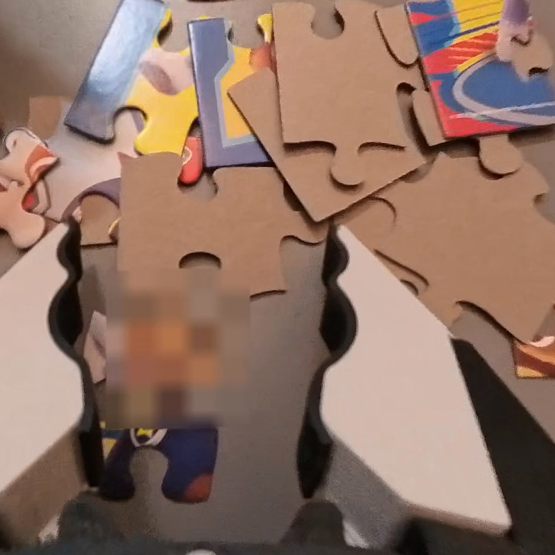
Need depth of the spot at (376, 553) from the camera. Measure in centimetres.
about 5.6 centimetres
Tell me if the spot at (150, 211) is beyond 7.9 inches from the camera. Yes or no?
no
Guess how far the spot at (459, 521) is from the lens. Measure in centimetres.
about 6.6 centimetres
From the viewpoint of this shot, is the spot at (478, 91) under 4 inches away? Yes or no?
no
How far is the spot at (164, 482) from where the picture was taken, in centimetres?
about 14.8 centimetres
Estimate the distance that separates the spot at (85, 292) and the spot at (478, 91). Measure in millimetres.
about 158 millimetres
